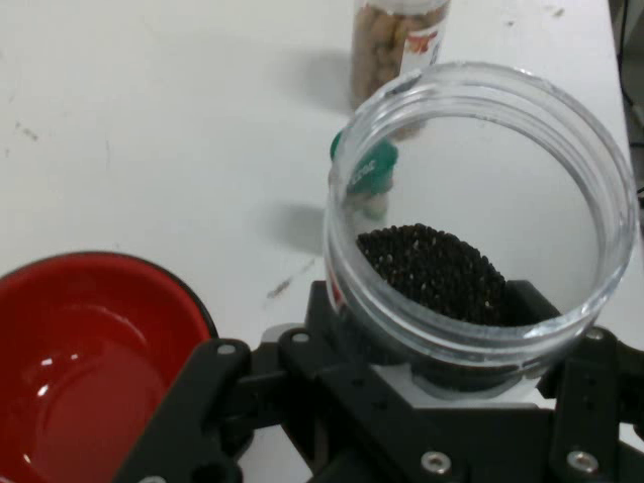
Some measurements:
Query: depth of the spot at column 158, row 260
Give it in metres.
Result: 0.414 m
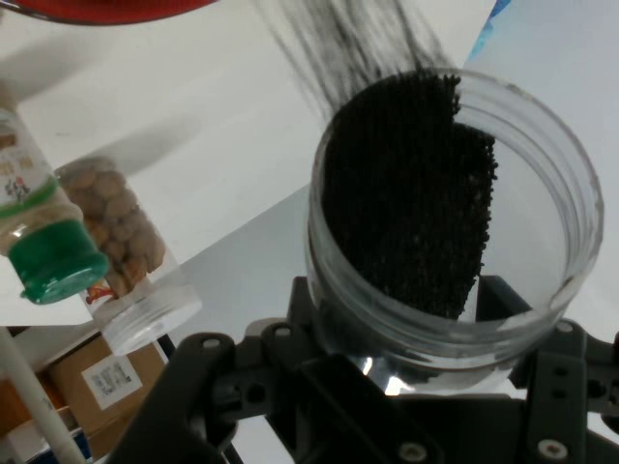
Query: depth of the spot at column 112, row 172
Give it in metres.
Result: 0.404 m
